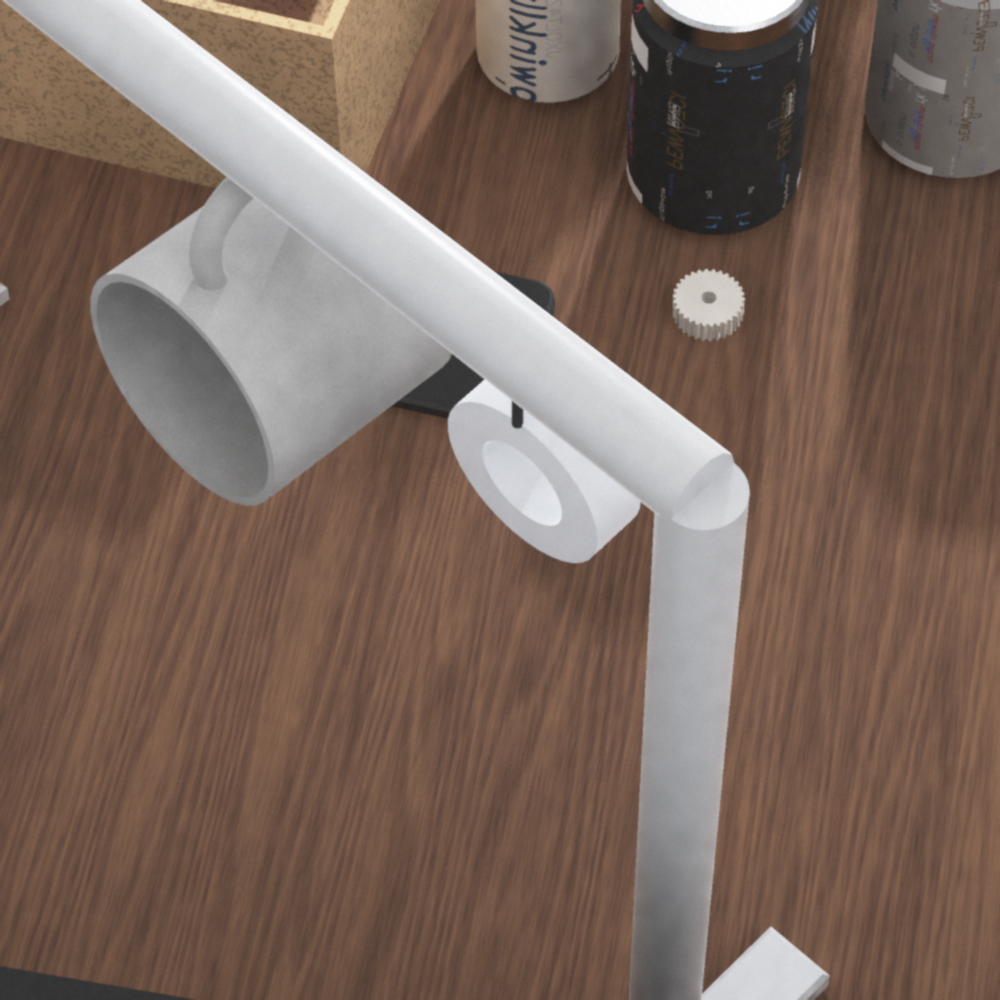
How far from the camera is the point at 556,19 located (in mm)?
1459

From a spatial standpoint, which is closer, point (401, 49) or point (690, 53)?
point (690, 53)

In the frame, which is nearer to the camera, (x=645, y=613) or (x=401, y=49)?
(x=645, y=613)

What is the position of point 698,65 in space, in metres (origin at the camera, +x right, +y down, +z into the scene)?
(0.082, -0.180, 1.371)

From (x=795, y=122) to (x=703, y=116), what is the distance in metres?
0.050

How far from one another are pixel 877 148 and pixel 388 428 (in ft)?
0.872

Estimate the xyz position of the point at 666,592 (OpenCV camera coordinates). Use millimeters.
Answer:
(46, 26, 925)

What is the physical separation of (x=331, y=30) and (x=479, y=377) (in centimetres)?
16.0

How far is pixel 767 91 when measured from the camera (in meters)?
1.388

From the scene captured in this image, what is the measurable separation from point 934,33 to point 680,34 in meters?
0.117

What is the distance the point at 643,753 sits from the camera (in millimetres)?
1015

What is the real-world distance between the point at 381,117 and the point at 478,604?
256 millimetres

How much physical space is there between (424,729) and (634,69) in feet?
0.986

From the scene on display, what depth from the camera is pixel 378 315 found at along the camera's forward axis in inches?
40.13

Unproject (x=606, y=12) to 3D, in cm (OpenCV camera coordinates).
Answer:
(4.7, -21.7, 147.4)

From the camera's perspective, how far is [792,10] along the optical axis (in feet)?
4.469

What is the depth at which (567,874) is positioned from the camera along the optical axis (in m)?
1.295

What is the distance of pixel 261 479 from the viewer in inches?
41.38

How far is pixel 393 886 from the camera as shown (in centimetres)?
129.3

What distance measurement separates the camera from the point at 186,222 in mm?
1031
